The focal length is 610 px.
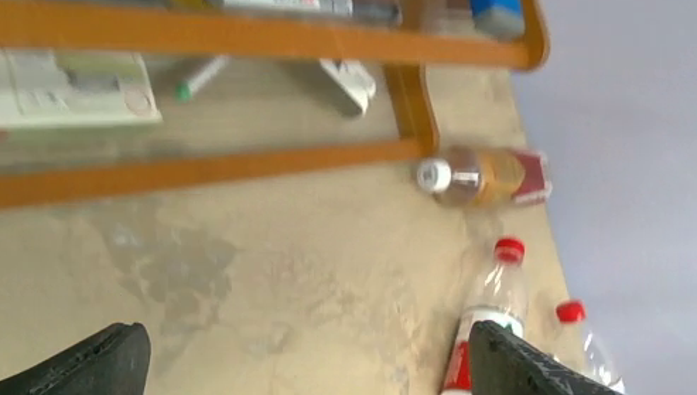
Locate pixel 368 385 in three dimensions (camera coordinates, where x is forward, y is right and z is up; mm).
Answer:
(534, 17, -168)

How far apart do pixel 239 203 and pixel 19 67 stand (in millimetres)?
192

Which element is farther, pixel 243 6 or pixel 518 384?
pixel 243 6

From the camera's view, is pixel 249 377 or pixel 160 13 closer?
pixel 160 13

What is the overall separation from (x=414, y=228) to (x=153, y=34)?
38.9cm

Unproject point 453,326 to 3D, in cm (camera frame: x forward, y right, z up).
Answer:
(63.1, 10.9, -13.4)

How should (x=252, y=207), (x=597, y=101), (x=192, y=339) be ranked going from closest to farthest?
(x=192, y=339) → (x=252, y=207) → (x=597, y=101)

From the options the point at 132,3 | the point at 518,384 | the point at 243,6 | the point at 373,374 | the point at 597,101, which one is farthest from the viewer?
the point at 597,101

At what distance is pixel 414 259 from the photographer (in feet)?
2.010

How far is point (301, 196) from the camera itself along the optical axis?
53.3cm

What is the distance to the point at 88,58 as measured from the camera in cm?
37.1

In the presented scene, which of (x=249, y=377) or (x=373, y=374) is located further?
(x=373, y=374)

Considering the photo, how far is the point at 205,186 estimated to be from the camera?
18.46 inches

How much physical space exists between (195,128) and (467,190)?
288mm

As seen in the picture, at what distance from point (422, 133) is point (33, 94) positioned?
376mm

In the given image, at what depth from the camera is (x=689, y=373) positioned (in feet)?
2.466

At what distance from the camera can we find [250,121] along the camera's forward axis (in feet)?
1.667

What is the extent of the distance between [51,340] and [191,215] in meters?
0.132

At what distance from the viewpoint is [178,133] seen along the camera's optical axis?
0.458 m

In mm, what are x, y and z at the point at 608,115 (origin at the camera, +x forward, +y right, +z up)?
(769, 323, 101)

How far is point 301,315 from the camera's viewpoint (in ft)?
1.651

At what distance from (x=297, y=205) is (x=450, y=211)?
0.210 metres

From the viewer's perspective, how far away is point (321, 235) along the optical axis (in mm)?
538
